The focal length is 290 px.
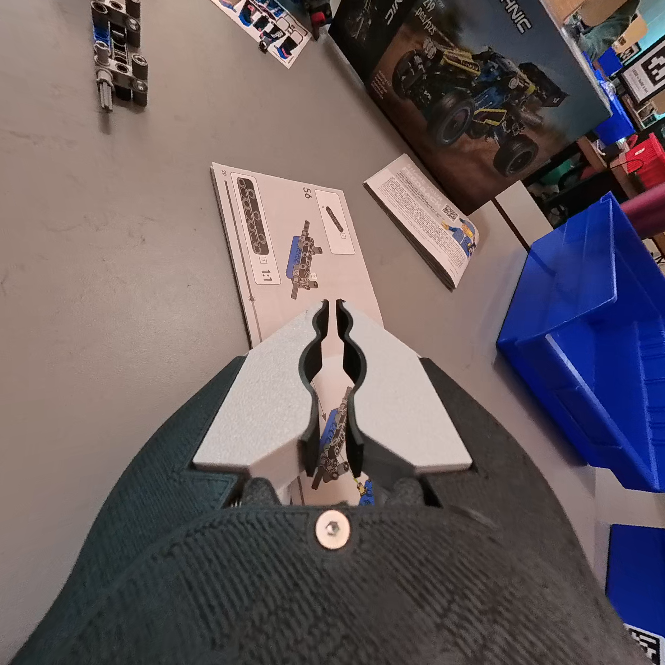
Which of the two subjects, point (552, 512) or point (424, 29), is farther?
point (424, 29)

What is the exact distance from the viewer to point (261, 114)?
22.3 centimetres

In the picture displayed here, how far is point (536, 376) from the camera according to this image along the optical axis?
289 mm

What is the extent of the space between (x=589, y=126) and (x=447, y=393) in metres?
0.329

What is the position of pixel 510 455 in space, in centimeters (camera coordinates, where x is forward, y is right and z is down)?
(6.6, 4.0, 2.8)

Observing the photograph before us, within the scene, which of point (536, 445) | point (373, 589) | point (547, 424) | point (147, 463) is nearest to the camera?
point (373, 589)

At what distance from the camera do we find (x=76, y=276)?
0.130m

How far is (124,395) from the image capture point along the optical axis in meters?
0.127

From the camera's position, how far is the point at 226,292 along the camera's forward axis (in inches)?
6.56

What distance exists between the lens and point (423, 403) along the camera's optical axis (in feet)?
0.258

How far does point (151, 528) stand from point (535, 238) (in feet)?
1.939

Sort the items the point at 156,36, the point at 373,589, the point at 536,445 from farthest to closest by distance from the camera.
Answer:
the point at 536,445
the point at 156,36
the point at 373,589

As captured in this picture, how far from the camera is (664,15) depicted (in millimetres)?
3008

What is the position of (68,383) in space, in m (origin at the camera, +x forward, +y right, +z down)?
(0.118, -0.107, 0.020)

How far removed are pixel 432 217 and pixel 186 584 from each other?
0.330m

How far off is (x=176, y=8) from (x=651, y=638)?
26.40 inches

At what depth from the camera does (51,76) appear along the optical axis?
14.9cm

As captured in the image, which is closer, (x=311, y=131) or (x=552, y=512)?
(x=552, y=512)

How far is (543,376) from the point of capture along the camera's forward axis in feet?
0.907

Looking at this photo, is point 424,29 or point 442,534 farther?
point 424,29

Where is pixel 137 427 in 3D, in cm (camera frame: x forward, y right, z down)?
(12.6, -8.4, 4.1)

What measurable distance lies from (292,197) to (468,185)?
0.232 m

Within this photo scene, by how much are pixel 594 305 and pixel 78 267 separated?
1.116 ft
